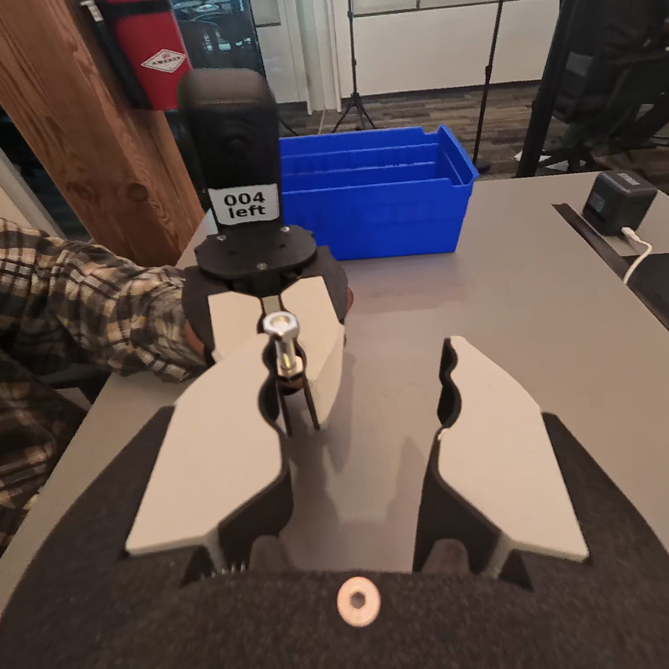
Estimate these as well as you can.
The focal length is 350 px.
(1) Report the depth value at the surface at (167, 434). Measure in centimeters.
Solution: 8.3 cm
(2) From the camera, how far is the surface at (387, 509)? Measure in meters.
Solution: 0.241 m
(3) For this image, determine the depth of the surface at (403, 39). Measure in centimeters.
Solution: 409.1 cm
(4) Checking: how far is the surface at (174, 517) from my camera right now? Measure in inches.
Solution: 2.5 in
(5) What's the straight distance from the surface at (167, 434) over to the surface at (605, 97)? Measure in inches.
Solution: 102.4 in
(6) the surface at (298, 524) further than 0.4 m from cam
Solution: no
